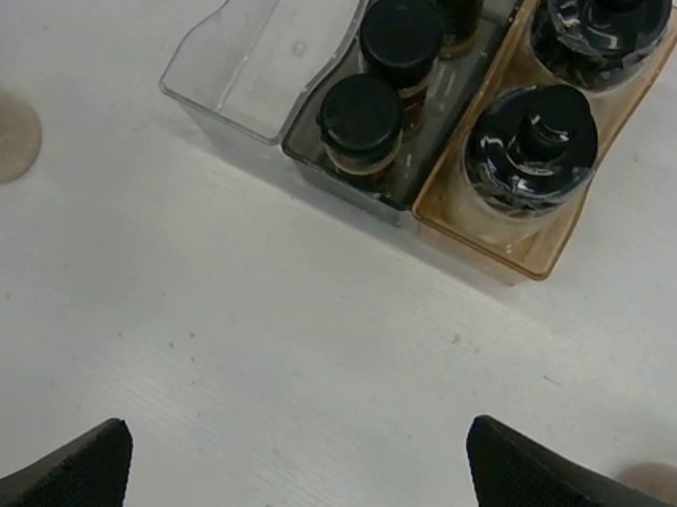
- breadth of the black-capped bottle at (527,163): 2.2 in
